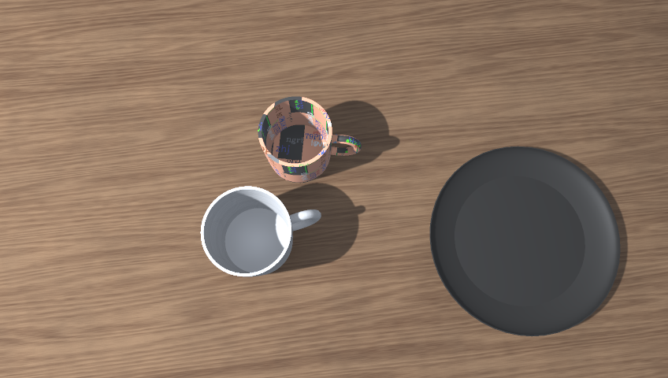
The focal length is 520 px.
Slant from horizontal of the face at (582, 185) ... 27 degrees
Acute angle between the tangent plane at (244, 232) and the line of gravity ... 90 degrees
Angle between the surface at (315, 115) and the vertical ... 1 degree
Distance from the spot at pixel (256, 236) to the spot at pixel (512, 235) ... 31 centimeters
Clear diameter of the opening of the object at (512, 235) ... 22 centimeters
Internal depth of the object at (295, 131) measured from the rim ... 8 centimeters
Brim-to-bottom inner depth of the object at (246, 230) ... 9 centimeters
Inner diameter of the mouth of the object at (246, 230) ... 9 centimeters
